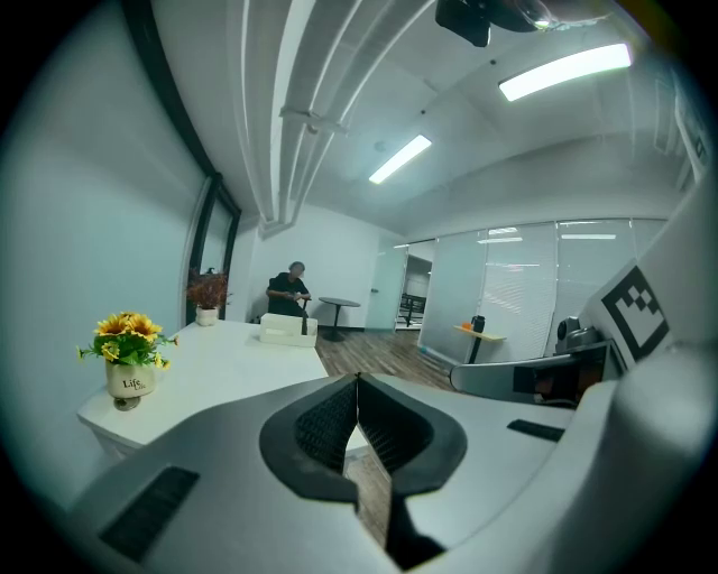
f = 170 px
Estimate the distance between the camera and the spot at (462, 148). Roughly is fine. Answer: The depth is 194 centimeters.
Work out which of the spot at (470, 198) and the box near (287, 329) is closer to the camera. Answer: Pretty sure it's the box near (287, 329).
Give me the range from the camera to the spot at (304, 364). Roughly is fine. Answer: Depth: 57 centimeters.
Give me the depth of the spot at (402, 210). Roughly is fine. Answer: Looks like 421 centimeters.
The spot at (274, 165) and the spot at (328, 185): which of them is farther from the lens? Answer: That's the spot at (328, 185).
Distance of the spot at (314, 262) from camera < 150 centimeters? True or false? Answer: False.
